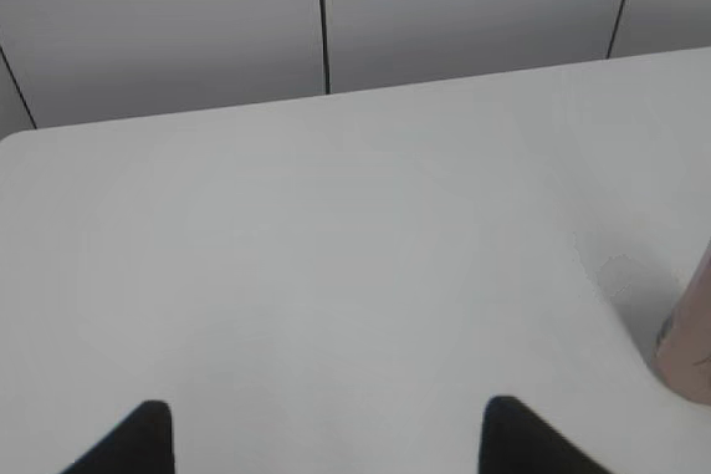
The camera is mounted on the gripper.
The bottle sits 40.0 centimetres from the camera.
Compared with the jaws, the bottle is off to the right.
